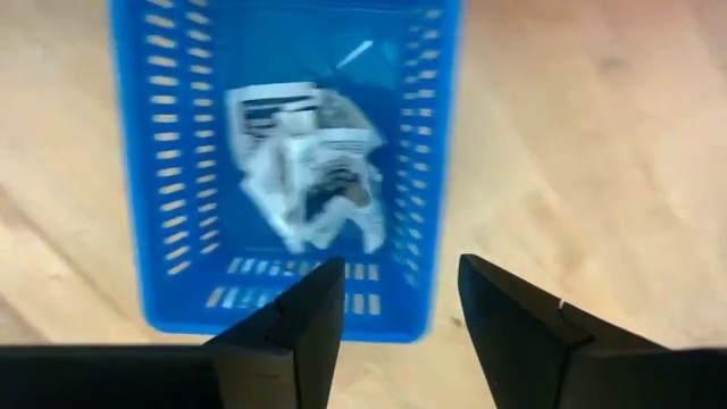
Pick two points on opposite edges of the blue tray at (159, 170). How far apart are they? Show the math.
Real span ≈ 11.4 cm
Opposite edges: (127, 171), (445, 171)
Span in pixels = 445 - 127 = 318 px
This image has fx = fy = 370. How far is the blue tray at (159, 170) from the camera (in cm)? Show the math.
Depth = focal length · real span / span in pixels = 370 · 11.4 / 318 = 13.3 cm
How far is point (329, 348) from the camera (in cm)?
8.2
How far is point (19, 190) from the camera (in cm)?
19.1
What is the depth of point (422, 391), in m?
0.222
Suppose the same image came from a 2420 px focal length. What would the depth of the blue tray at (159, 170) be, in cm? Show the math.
Depth = focal length · real span / span in pixels = 2420 · 11.4 / 318 = 86.8 cm
